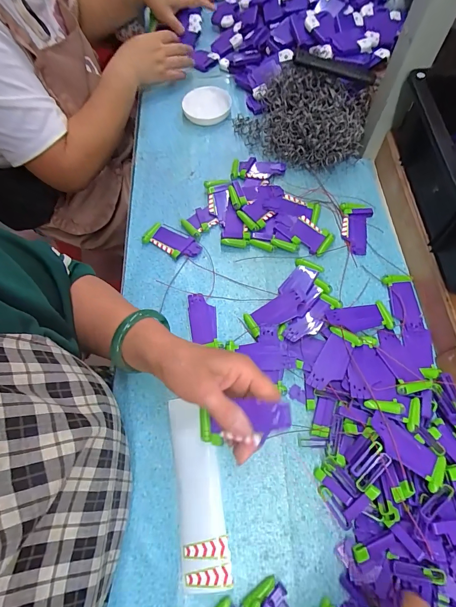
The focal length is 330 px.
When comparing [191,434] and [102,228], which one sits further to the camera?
[102,228]

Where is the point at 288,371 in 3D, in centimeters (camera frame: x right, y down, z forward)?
(7.8, 8.7, 41.8)

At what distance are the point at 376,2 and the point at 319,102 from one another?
27.6cm

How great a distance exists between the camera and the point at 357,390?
388mm

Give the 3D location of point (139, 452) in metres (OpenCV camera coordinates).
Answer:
(-0.106, 0.179, 0.395)

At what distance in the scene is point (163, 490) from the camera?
379 millimetres

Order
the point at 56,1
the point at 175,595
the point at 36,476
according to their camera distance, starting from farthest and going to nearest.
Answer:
the point at 56,1 > the point at 175,595 > the point at 36,476

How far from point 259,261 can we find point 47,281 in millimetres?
285

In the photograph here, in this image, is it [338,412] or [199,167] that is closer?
[338,412]

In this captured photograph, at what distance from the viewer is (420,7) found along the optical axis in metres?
0.39

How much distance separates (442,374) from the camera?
1.324ft

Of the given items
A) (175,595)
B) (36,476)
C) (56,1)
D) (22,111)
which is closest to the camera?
(36,476)

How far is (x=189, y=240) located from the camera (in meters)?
0.51

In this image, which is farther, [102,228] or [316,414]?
[102,228]

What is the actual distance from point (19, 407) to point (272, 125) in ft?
1.79

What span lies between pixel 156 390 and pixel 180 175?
0.37m

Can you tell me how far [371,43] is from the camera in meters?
0.57

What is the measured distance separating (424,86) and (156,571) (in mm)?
667

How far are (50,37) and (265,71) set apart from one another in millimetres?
380

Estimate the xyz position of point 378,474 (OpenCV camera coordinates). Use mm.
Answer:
(161, 183, 351)

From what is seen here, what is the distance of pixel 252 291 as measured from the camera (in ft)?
1.57

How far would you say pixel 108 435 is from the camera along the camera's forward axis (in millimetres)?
291

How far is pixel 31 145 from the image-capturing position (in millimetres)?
531
